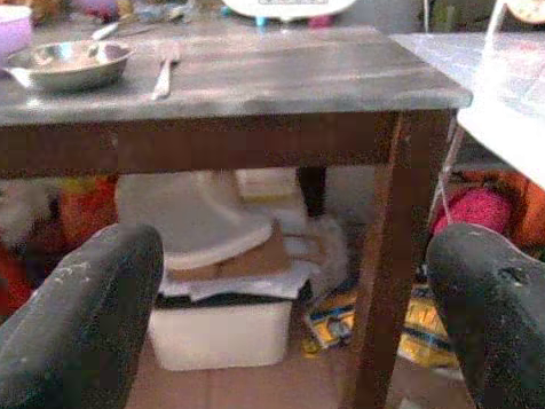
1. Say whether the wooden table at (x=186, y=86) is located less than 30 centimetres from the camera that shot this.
no
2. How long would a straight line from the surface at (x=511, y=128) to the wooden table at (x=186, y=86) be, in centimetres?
32.9 centimetres
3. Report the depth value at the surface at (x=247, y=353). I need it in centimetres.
101.2 centimetres
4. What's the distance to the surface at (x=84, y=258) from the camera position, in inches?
3.0 inches
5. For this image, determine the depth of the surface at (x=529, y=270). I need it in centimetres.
7.5 centimetres
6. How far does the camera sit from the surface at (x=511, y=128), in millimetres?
443 millimetres
